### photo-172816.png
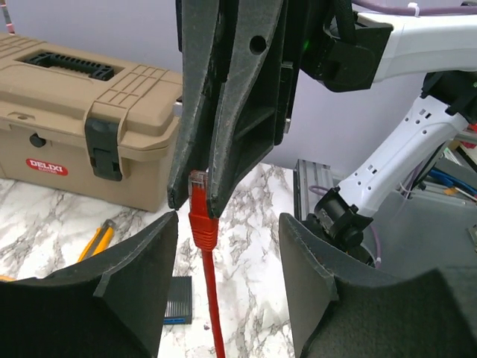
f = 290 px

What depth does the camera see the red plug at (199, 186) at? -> 0.135 m
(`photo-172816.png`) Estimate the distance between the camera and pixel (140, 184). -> 0.527 m
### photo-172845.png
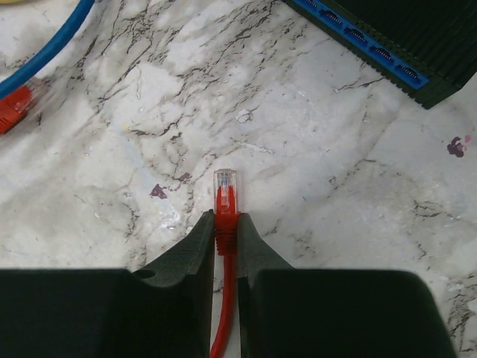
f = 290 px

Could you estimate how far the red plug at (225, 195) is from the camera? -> 0.147 m
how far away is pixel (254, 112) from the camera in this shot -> 0.154 m
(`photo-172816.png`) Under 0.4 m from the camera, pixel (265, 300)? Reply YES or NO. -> NO
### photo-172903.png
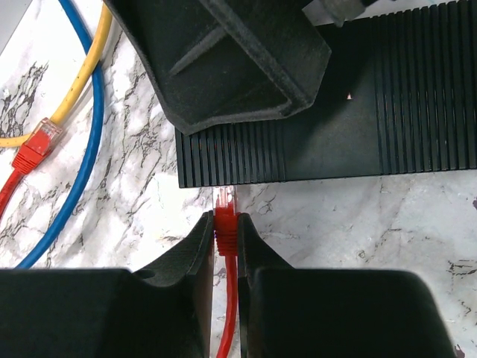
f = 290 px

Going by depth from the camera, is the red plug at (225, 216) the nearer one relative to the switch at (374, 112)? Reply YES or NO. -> NO
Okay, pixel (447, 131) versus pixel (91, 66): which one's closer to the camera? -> pixel (447, 131)
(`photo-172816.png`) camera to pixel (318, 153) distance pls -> 0.799 m
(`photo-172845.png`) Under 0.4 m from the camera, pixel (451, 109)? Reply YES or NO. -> YES
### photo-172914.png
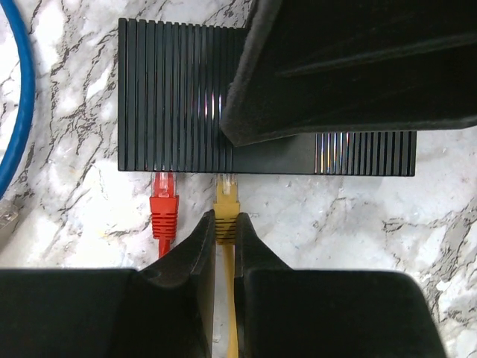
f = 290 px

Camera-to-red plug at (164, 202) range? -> 0.139 m
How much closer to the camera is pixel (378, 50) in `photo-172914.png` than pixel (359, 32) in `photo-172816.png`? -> 0.172 m
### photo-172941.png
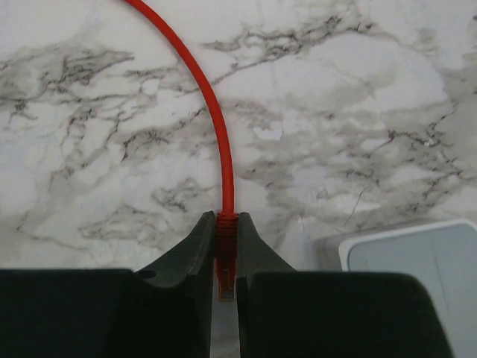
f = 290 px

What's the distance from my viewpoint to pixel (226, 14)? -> 0.170 m
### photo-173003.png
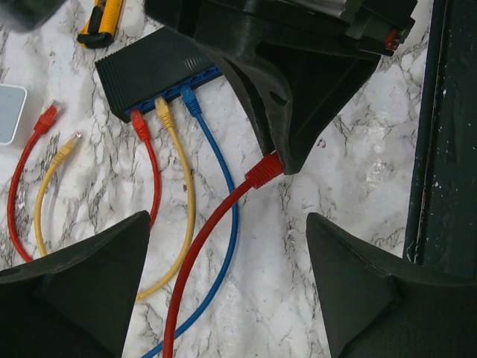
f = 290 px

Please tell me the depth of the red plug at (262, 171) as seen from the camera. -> 0.178 m
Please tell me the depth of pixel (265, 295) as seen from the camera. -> 0.269 m
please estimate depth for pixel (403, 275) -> 0.071 m
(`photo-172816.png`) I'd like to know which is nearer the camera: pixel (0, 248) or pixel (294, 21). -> pixel (294, 21)
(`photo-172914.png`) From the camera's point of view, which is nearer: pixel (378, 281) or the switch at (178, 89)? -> pixel (378, 281)
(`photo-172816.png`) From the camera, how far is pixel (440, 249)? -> 0.655 m
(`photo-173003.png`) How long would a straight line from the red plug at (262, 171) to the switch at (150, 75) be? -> 0.188 m
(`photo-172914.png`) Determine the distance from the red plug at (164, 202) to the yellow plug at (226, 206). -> 0.030 m
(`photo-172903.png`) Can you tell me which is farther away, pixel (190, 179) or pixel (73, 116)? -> pixel (73, 116)
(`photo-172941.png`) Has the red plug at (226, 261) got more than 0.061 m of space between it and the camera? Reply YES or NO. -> YES
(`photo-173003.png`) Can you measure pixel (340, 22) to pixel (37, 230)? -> 0.334 m
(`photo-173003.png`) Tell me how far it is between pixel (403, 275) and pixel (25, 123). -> 0.392 m
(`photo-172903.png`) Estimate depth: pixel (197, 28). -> 0.078 m
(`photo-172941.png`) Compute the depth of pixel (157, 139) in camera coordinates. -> 0.159 m
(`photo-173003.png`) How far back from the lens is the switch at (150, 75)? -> 0.295 m
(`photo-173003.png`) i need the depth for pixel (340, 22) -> 0.096 m
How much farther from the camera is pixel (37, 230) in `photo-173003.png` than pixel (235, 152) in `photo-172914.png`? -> 0.168 m
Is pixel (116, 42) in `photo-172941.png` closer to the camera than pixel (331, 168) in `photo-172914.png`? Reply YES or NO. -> NO
